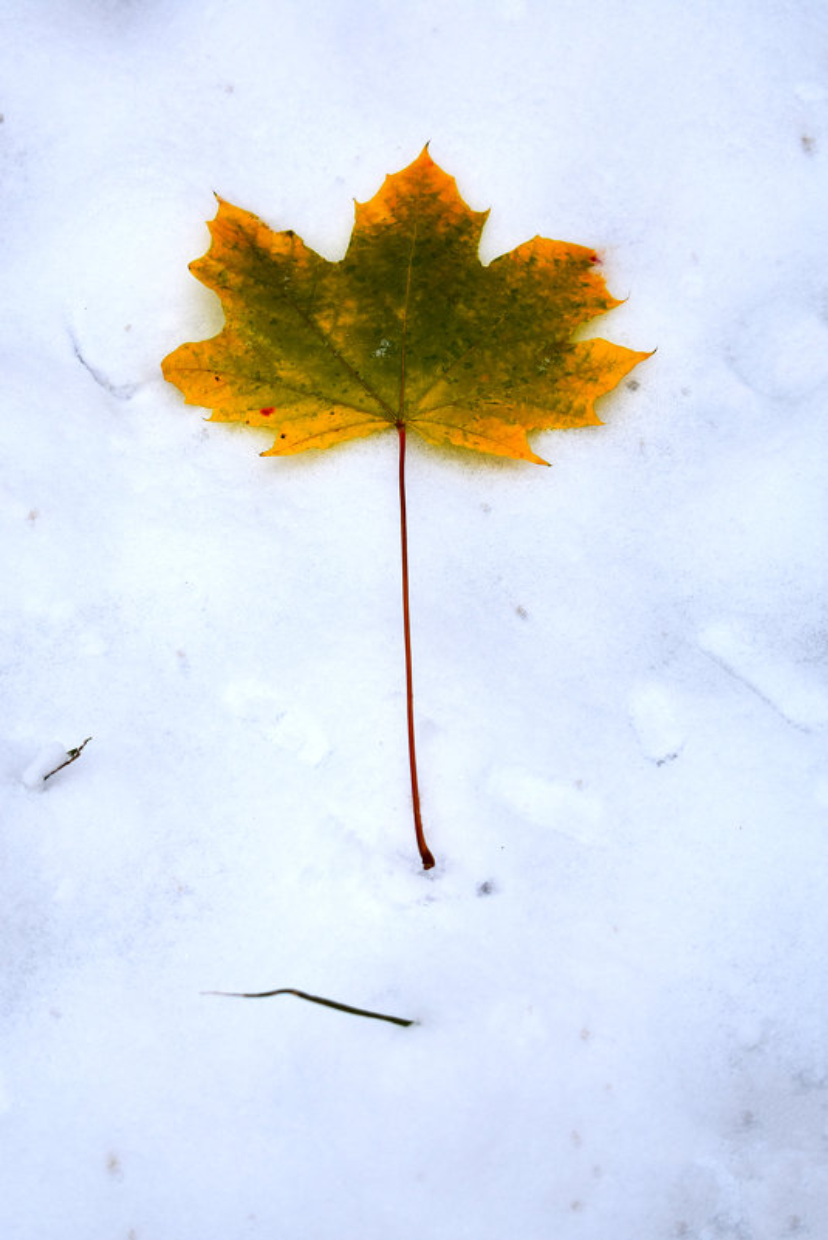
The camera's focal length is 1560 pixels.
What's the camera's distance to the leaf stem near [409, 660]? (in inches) The depth is 16.1 inches.
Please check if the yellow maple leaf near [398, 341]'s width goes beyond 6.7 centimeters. Yes.
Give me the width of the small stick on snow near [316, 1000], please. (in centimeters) Around 0.2 centimeters across.
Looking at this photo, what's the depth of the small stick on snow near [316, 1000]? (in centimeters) 39.5 centimeters, roughly.
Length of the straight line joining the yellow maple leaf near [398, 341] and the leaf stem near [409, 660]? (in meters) Around 0.084 meters, point to point.
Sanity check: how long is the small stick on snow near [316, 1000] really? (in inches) Best guess, 2.2 inches.
